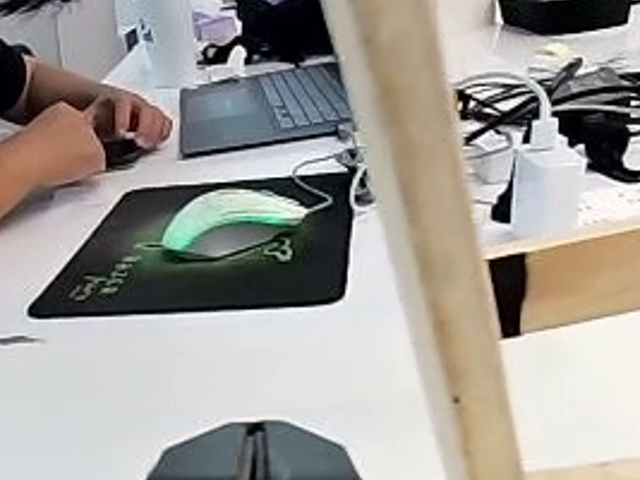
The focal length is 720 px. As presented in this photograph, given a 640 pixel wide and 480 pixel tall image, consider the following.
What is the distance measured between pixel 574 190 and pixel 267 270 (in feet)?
0.716

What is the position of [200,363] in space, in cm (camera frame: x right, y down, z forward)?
(-7.5, 7.6, 44.3)

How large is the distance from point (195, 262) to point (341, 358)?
197 mm

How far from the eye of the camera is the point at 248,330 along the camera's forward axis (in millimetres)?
479

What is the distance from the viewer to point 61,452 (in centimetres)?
36.7

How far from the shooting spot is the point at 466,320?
16.0 centimetres

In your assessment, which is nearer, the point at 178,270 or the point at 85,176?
the point at 178,270

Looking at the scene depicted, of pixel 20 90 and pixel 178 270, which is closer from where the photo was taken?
pixel 178 270

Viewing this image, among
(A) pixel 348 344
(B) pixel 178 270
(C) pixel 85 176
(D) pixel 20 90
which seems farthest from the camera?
(D) pixel 20 90

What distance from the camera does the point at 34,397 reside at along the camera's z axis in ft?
1.378

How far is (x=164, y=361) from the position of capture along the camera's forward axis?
446 millimetres

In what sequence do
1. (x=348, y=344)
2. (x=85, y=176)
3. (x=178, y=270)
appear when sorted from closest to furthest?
(x=348, y=344)
(x=178, y=270)
(x=85, y=176)

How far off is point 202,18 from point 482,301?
1280mm

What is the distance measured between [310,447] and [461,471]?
0.107 metres

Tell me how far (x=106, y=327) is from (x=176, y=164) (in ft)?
1.191

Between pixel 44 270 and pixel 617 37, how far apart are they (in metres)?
0.878

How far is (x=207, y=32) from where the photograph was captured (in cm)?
134.3

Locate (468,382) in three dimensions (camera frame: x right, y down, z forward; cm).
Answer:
(3.4, 3.3, 16.6)

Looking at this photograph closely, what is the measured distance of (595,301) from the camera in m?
0.164

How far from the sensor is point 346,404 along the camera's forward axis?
38.9cm

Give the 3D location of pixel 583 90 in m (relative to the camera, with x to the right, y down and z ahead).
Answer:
(0.247, -0.135, 0.766)

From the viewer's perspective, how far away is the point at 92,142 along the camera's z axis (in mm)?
783
